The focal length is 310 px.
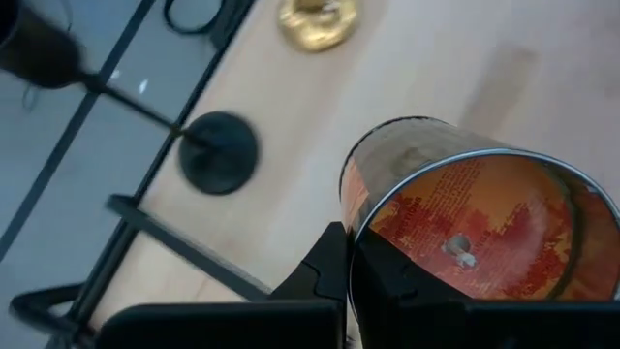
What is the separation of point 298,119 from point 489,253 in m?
0.164

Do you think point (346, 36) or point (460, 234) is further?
point (346, 36)

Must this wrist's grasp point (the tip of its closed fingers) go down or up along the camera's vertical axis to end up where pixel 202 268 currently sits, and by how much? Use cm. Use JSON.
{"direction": "down", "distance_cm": 4.1}

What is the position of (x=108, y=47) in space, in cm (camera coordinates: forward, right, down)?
(149.8, -98.2, -62.7)

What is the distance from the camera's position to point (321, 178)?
235mm

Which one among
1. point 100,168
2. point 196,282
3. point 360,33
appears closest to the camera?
point 360,33

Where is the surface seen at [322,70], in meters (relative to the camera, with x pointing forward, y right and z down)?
(0.248, 0.008, -0.085)

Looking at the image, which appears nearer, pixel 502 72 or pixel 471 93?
pixel 471 93

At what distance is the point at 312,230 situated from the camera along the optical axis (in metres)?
0.231

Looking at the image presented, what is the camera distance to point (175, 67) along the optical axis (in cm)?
138.5

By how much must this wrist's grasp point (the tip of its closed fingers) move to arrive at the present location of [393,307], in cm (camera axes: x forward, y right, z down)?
(-5.1, 0.5, 0.5)

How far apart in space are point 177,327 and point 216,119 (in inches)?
9.01

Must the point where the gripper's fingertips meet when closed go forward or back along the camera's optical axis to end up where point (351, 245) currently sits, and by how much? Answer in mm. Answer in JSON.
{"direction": "back", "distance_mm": 22}

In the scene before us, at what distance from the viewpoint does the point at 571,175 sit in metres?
0.103

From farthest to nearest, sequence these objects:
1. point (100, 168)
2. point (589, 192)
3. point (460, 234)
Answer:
point (100, 168)
point (460, 234)
point (589, 192)

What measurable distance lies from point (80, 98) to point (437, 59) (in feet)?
5.811

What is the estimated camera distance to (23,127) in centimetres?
152.5

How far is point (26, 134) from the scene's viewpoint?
151.6 cm

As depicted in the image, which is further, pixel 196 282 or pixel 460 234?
pixel 196 282

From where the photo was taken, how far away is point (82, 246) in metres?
1.374

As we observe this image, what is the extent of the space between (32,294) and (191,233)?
331 millimetres

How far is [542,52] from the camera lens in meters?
0.346

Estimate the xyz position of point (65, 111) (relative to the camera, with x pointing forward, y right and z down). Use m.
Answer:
(1.499, -1.194, -0.319)

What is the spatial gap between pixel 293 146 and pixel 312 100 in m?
0.040

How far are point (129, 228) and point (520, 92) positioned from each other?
492mm

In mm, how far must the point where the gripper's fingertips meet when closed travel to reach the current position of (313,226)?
123

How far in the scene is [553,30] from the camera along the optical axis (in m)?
0.347
